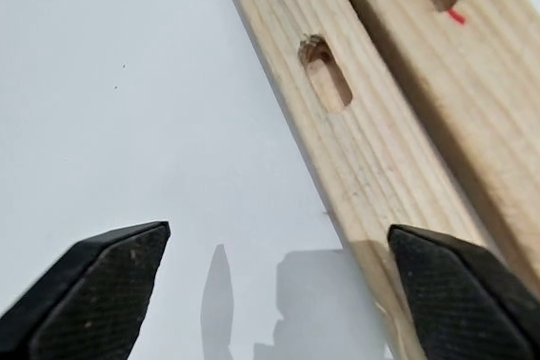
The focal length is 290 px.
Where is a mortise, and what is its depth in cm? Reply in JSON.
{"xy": [325, 73], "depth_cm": 11.4}
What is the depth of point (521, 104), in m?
0.089
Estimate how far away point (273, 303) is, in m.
0.131
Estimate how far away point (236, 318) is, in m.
0.138
